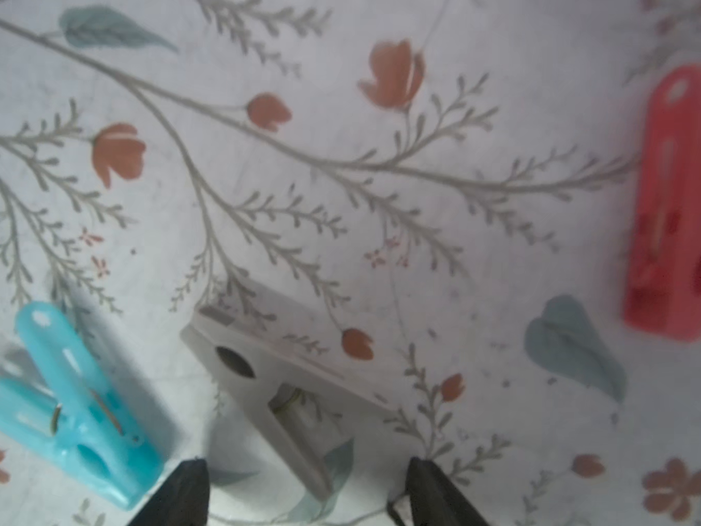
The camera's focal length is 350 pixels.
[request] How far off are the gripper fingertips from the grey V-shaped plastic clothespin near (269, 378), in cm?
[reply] 3.3
